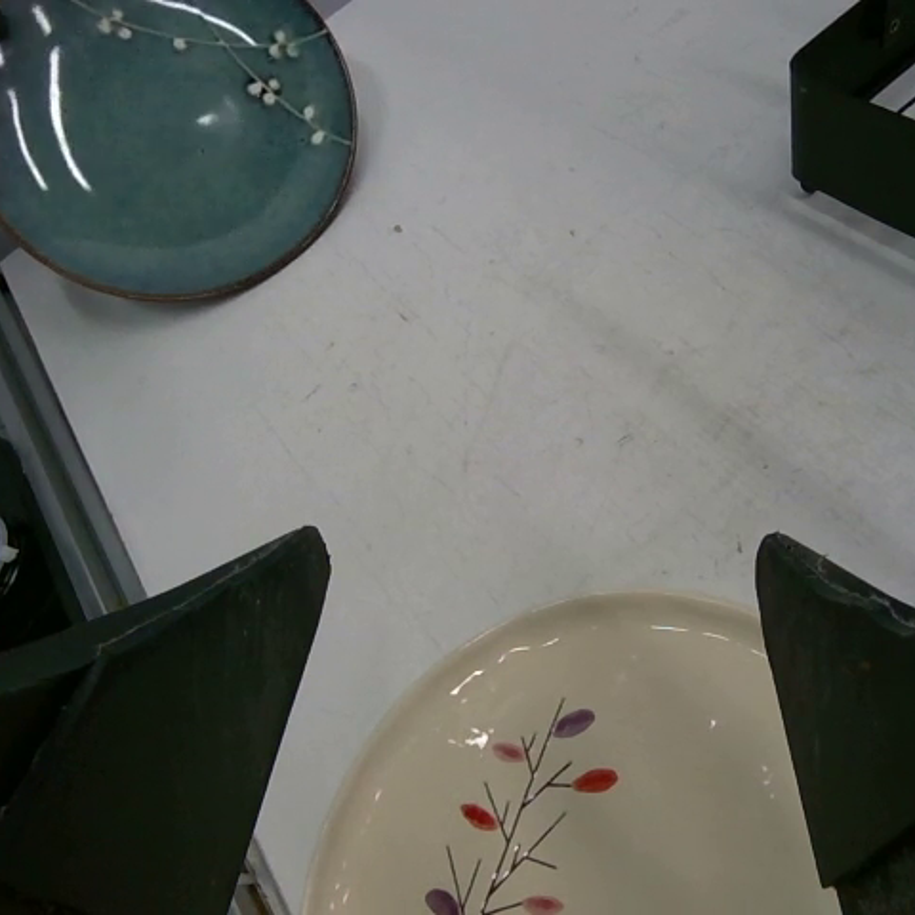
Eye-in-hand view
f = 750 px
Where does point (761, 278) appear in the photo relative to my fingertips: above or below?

In the photo, point (761, 278) is above the fingertips.

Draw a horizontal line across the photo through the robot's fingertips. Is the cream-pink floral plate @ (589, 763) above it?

No.

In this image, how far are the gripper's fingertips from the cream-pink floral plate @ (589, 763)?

I estimate 0.125 meters.

